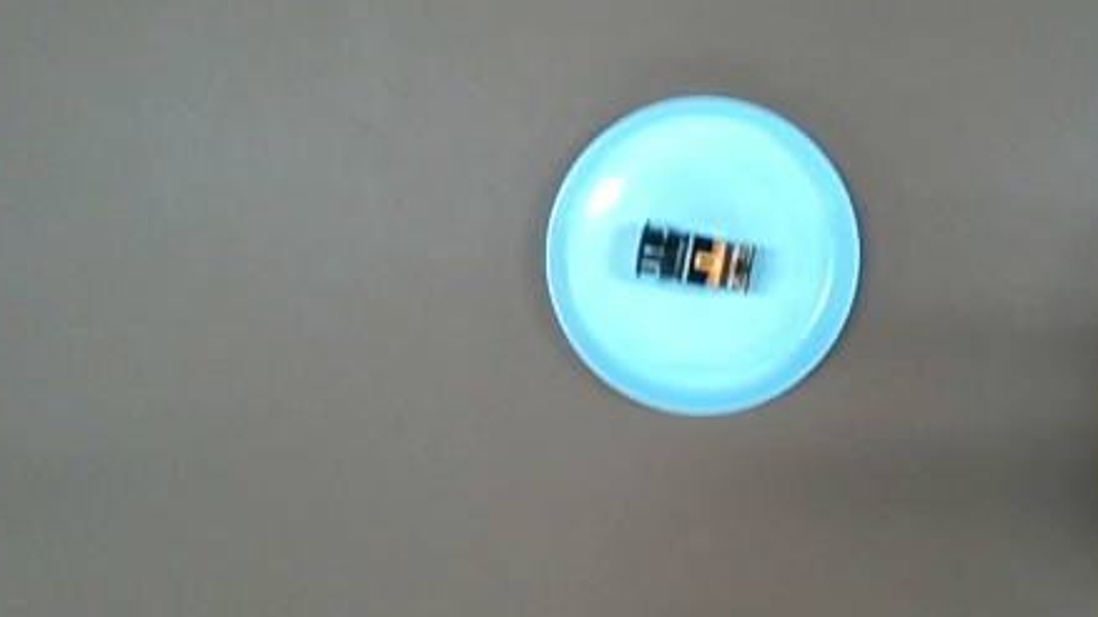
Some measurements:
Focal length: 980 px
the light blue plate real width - 186 mm
